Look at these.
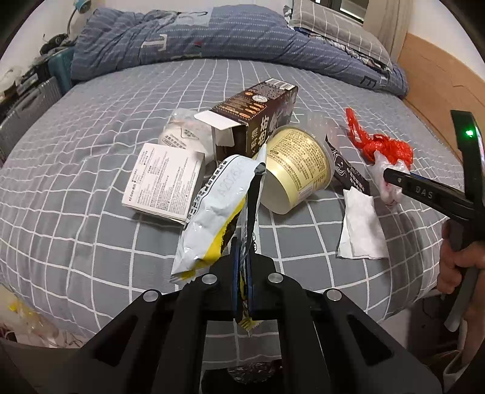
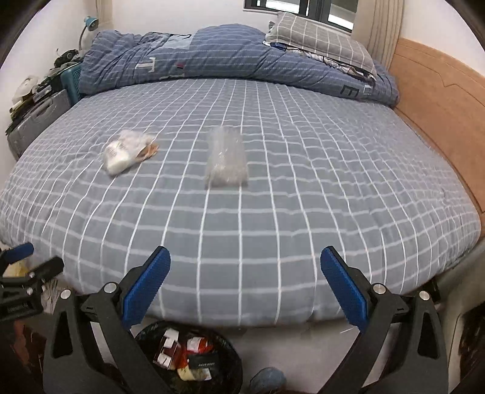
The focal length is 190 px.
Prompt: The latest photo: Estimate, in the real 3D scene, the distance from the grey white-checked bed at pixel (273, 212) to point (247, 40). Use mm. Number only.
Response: 889

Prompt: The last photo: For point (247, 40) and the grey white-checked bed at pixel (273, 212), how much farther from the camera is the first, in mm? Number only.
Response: 408

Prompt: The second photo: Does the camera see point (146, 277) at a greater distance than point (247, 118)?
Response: No.

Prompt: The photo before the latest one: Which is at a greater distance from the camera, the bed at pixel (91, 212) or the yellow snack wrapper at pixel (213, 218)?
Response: bed

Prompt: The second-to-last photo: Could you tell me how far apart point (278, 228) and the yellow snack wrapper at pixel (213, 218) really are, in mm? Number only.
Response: 119

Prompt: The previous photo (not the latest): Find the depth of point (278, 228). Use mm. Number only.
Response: 192

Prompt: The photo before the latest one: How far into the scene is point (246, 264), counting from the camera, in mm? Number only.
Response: 89

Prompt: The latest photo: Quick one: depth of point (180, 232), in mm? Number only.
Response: 228

